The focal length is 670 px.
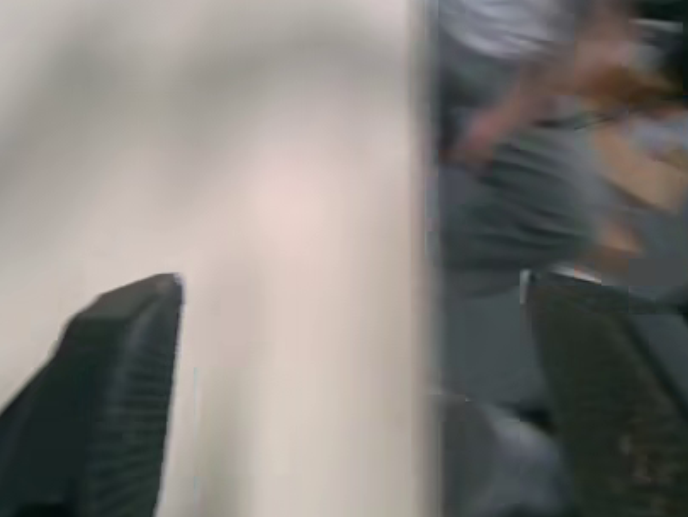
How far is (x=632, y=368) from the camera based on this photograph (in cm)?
7.4

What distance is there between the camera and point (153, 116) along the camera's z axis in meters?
0.23

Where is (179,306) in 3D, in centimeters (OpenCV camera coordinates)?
(-2.5, 0.7, 9.9)

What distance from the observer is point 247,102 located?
0.27 m

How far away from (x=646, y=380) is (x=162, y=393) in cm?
5.6

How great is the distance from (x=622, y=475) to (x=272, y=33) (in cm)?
27.3

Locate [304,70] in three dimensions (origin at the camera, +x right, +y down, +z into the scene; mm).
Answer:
(-18, -86, 303)

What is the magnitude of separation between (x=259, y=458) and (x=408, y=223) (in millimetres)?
127

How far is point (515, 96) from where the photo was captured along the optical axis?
96.8 centimetres

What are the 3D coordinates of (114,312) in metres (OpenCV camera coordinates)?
(-0.029, 0.007, 0.082)

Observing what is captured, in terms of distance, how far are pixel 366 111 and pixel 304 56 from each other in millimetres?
39

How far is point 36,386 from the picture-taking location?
0.07 m

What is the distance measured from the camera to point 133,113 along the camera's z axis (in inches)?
8.97

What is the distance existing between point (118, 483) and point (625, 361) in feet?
0.18

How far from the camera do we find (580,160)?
3.225 feet

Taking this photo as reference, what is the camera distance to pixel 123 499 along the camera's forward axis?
0.07m

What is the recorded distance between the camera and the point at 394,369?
0.708 feet
